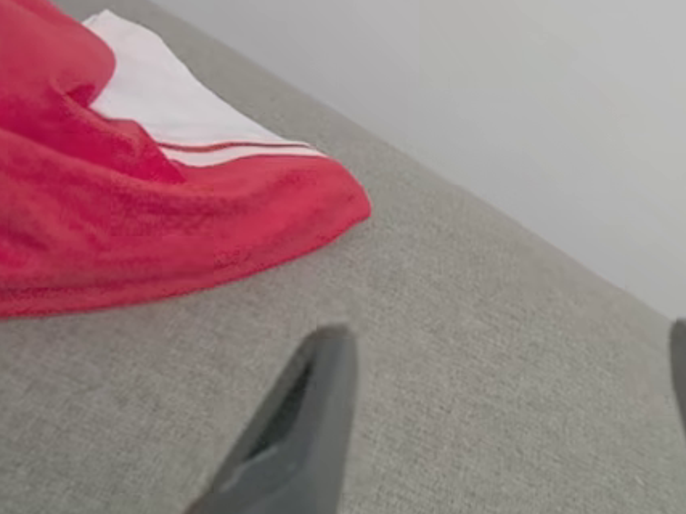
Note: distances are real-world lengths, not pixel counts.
Going straight from point (x=535, y=132) to point (x=224, y=371) covers 38.1 cm.
Between point (x=196, y=87) and point (x=492, y=403), the lens is nearest to point (x=492, y=403).
The segment joining point (x=492, y=403) and point (x=196, y=87) has a length of 19.8 cm.
In the comparison between point (x=535, y=132) and point (x=174, y=206), the closer to the camera is point (x=174, y=206).
The Euclidean distance from point (x=198, y=151) to point (x=648, y=495) measures 21.8 cm.
